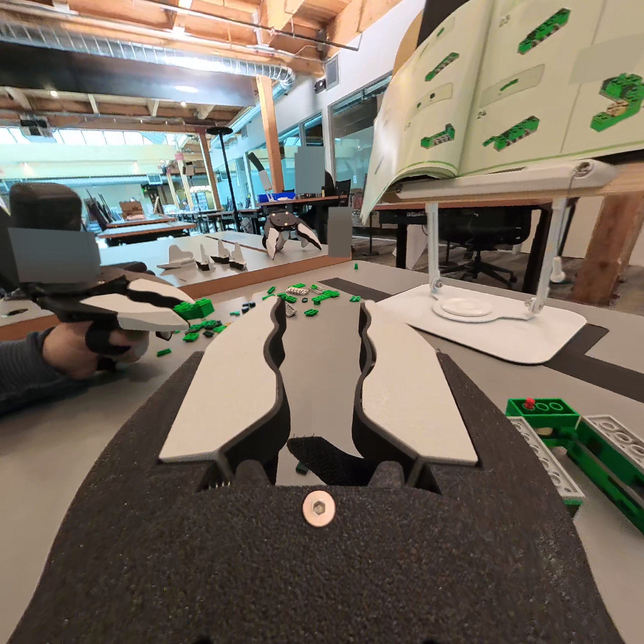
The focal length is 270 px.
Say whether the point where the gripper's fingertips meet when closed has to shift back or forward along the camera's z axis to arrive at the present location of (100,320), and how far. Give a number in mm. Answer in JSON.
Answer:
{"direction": "forward", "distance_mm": 94}

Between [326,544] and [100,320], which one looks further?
[100,320]

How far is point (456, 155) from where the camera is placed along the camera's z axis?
286 mm

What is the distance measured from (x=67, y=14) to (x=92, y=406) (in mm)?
5066

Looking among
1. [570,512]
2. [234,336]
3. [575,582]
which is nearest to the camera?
[575,582]

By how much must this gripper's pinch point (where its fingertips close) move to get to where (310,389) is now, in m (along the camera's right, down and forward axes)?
(-0.011, 0.074, 0.114)

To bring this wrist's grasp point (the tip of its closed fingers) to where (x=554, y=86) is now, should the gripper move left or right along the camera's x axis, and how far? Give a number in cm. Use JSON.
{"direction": "right", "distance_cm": 20.2}

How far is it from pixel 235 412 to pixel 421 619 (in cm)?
5.3

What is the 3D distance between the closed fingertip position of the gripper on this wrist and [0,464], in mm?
283

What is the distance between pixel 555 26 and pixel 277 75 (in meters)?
5.538

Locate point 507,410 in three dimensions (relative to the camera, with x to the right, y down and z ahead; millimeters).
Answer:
(124, 59, 181)

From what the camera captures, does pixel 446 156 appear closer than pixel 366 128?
Yes

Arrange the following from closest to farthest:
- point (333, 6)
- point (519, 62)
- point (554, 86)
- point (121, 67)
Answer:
point (554, 86) < point (519, 62) < point (121, 67) < point (333, 6)

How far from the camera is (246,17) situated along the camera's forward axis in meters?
4.033

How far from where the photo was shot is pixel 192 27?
3828mm

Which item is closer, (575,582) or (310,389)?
(575,582)

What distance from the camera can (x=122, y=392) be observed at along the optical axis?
0.279 m

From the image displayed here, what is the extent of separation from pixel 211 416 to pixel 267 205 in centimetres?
401.7

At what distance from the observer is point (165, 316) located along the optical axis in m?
0.243

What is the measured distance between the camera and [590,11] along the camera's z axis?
0.716 feet

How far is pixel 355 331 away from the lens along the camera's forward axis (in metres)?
0.357

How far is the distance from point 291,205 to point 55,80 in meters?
3.491

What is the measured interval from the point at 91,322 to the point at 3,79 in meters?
5.514

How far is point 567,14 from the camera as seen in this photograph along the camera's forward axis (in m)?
0.229

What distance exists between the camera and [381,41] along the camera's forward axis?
3.923m

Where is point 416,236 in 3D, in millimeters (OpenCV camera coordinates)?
(882, -795, 2516)

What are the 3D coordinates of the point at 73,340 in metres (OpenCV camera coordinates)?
(-0.238, 0.018, 0.259)
